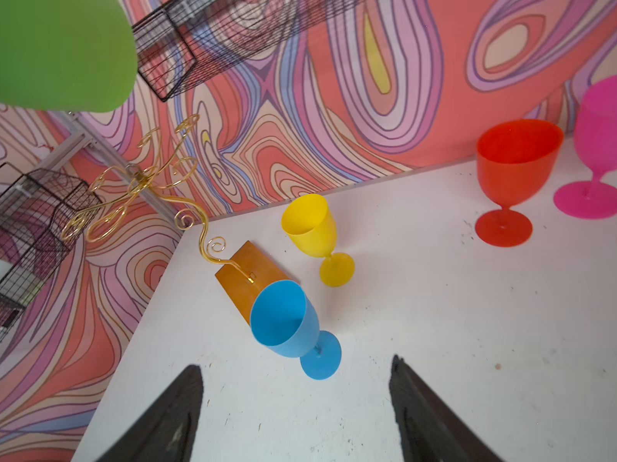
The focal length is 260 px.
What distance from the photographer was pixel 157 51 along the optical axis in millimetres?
527

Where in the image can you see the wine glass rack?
[145,180]

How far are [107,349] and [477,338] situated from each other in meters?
0.841

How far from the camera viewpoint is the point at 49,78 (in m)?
0.131

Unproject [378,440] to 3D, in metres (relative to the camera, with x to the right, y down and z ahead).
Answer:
(0.092, 0.261, 0.352)

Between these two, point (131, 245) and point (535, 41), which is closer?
point (535, 41)

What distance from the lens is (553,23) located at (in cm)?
43.0

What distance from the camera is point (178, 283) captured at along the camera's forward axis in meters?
0.719

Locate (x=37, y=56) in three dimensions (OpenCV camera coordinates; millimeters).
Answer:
(-138, -84, 122)

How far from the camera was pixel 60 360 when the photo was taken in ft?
1.871

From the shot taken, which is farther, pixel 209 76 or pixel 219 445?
pixel 209 76

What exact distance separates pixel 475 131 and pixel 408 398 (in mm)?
625

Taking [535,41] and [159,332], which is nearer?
[535,41]

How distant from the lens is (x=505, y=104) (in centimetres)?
52.0

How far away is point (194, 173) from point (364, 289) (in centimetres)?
58.7

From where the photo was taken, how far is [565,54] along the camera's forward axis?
1.495 ft

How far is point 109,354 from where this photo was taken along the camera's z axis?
66.3 cm

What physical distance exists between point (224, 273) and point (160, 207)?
405mm
